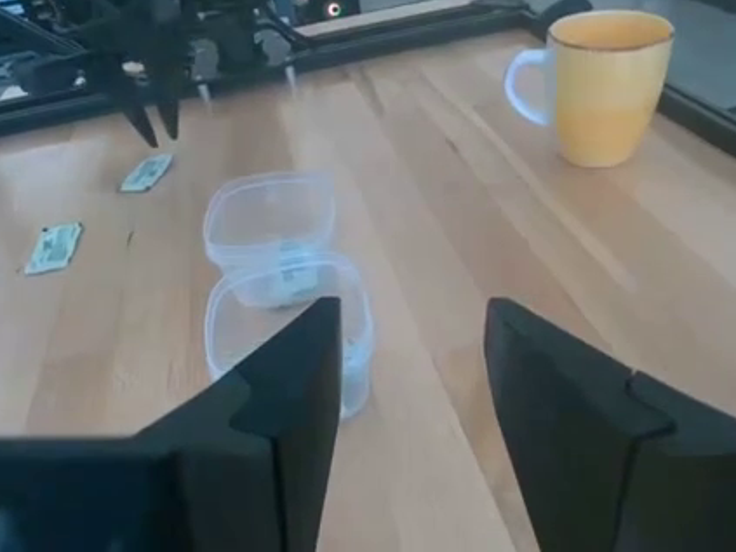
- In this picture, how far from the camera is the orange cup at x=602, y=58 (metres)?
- roughly 0.398 m
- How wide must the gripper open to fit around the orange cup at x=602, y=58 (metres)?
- roughly 0.111 m
